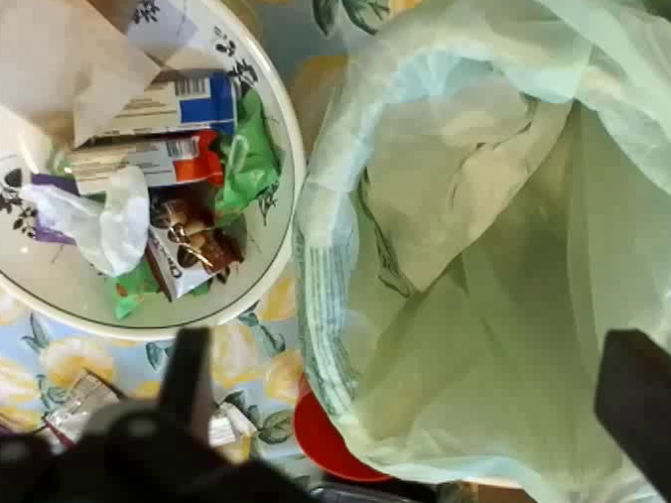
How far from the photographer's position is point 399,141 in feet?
1.565

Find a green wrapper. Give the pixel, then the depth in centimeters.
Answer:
(248, 160), 54.9 centimeters

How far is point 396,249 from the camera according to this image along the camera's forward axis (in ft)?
1.651

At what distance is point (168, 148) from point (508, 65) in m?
0.323

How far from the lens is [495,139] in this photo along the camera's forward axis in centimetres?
48.8

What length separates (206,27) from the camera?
0.523 m

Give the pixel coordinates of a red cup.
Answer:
[330,444]

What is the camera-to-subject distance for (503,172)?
501mm

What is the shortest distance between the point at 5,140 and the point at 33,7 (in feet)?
0.496

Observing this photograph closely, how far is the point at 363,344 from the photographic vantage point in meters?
0.447

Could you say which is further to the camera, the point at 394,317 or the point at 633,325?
the point at 394,317

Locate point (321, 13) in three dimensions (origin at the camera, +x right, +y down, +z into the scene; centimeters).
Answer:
(-1.1, -17.3, 53.6)

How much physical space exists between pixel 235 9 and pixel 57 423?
0.475 m

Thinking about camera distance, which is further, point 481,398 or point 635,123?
point 481,398

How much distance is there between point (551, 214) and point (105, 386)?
0.478 metres

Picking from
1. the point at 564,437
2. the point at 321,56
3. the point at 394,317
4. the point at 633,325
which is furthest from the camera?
the point at 321,56

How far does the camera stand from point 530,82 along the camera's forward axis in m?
0.322

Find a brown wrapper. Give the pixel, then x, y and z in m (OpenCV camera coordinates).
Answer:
(192,245), at (-0.118, -0.005, 0.592)

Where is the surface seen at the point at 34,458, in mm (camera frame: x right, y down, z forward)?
(-44, 30, 102)

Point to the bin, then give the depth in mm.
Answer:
(326, 309), 411 mm

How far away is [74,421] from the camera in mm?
747
